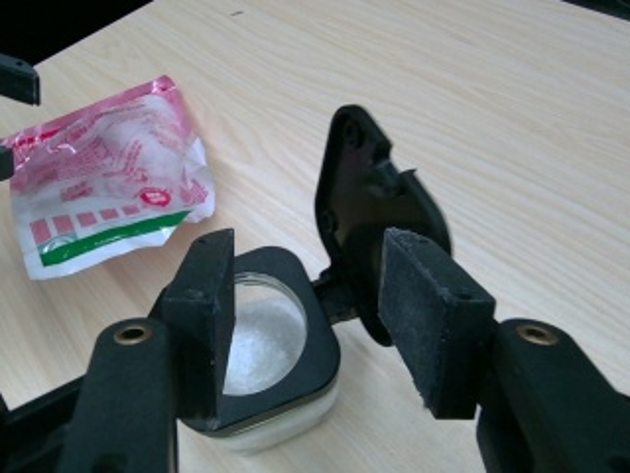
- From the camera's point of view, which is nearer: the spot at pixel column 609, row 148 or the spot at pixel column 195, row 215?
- The spot at pixel column 195, row 215.
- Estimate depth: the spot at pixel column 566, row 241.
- Approx. 30.3 centimeters.
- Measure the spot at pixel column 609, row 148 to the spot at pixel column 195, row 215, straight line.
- Approx. 31.6 centimeters.
